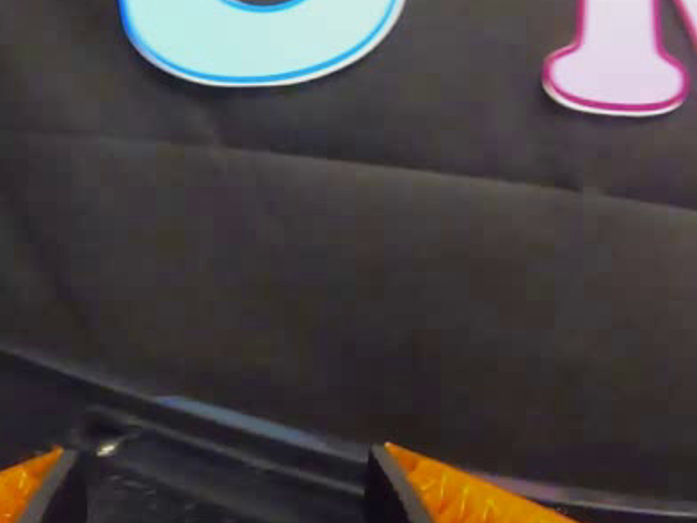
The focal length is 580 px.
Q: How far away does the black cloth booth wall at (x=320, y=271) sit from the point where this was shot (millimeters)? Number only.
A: 528
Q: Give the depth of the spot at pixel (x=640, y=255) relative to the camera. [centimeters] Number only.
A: 43.9
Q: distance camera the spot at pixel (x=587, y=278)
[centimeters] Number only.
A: 45.8
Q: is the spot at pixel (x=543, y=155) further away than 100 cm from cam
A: No.
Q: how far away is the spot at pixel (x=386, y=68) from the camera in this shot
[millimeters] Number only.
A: 451
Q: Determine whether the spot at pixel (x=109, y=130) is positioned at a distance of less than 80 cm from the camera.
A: Yes.
